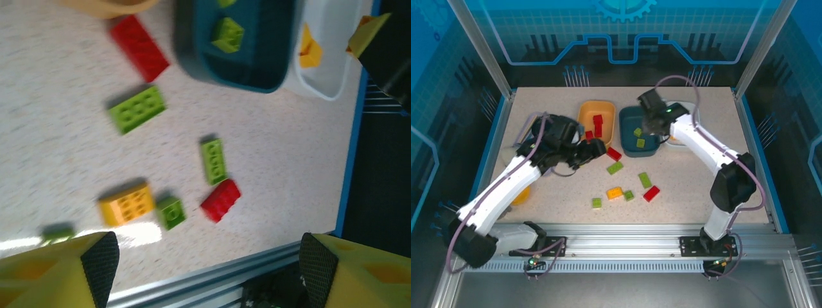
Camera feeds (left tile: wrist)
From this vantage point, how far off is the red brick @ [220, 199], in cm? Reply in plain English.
Seen from the camera, the red brick @ [220, 199] lies at a depth of 36.7cm.
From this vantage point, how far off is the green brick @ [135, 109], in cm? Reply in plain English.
Seen from the camera, the green brick @ [135, 109] lies at a depth of 28.0cm.
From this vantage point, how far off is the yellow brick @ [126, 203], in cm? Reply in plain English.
Seen from the camera, the yellow brick @ [126, 203] lies at a depth of 27.7cm.
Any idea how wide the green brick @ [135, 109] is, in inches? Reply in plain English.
The width of the green brick @ [135, 109] is 1.2in.
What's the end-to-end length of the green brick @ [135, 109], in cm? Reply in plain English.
Along its longest axis, the green brick @ [135, 109] measures 6.3cm.
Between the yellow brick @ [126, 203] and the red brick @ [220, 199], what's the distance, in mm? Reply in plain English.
The distance separating the yellow brick @ [126, 203] and the red brick @ [220, 199] is roughly 142mm.
